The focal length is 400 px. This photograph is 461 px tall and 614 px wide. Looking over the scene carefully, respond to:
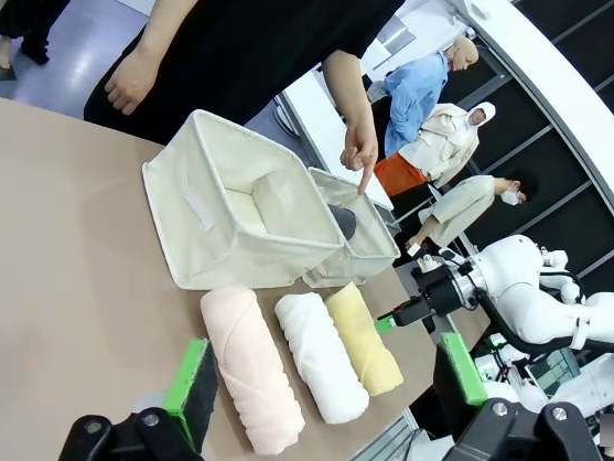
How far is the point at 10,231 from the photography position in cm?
34.5

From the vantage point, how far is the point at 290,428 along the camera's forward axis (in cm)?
42.8

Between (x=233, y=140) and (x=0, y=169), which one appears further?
(x=233, y=140)

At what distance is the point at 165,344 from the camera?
0.441 meters

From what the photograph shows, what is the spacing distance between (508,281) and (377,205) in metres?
1.023

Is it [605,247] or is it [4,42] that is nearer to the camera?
[4,42]

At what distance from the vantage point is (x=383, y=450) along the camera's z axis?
35.24 inches

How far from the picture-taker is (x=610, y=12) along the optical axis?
2914 millimetres

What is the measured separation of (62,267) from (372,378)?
21.27 inches

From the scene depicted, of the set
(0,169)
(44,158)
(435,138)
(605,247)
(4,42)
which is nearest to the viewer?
(0,169)

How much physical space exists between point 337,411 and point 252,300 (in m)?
0.211

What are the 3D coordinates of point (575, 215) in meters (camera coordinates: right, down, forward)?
(2.811, -0.166, 3.534)

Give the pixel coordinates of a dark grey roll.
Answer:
[346, 223]

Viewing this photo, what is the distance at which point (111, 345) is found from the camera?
38.1cm

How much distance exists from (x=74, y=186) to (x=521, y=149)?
14.020 ft

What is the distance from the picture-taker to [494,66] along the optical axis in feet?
12.336

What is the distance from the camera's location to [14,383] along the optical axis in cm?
27.0

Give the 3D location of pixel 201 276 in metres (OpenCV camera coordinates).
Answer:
(-0.140, 0.060, 0.513)
